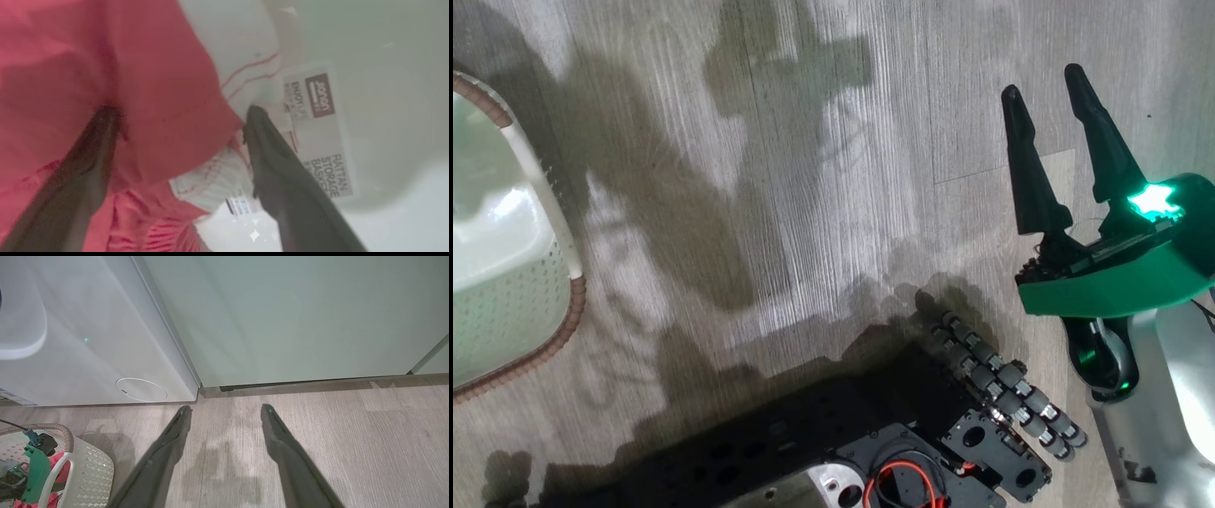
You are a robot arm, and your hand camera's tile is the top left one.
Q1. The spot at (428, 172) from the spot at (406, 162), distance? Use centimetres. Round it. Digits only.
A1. 1

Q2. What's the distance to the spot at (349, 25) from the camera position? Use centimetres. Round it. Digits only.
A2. 11

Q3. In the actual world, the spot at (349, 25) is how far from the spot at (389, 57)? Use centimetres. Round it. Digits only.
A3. 2

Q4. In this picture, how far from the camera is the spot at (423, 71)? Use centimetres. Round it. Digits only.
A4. 12

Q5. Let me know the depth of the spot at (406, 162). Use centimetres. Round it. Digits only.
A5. 14

